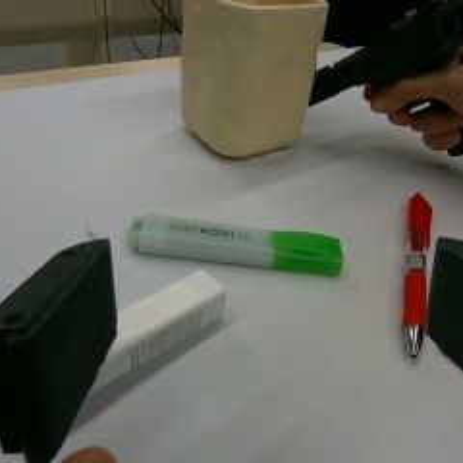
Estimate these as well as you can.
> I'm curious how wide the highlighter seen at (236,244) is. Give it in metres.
Approx. 0.02 m.
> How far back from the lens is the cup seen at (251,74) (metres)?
Approx. 0.28 m.
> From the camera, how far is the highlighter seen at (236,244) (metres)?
Approx. 0.23 m.
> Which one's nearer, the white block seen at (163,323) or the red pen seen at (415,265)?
The white block.
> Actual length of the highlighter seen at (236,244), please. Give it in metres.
Approx. 0.12 m.
